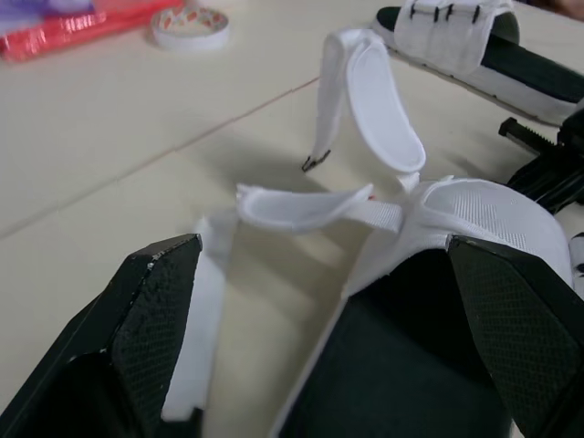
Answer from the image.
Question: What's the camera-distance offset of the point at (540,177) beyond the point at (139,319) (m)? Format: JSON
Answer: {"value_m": 0.154}

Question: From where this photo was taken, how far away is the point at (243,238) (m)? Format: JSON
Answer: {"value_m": 0.221}

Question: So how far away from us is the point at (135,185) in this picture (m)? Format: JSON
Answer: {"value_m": 0.249}

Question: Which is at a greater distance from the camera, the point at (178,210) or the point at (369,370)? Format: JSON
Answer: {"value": "point at (178,210)"}

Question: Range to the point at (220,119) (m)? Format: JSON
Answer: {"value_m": 0.309}

